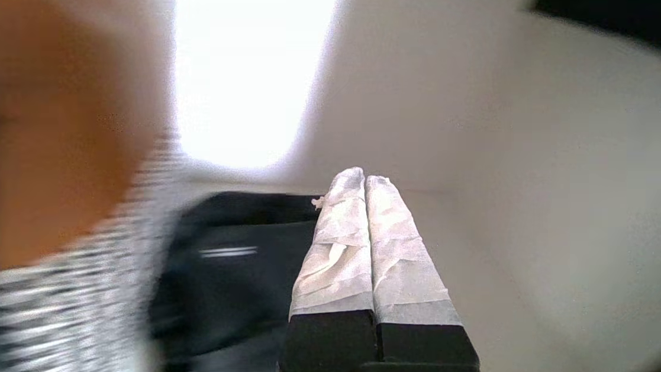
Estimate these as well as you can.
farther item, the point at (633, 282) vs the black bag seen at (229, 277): the point at (633, 282)
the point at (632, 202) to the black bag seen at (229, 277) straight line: 24.8 in
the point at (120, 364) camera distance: 13.3 in
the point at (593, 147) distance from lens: 27.6 in
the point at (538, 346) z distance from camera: 26.0 in
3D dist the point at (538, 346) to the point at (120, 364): 25.2 in
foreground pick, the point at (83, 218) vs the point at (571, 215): the point at (83, 218)
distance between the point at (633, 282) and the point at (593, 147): 9.3 in
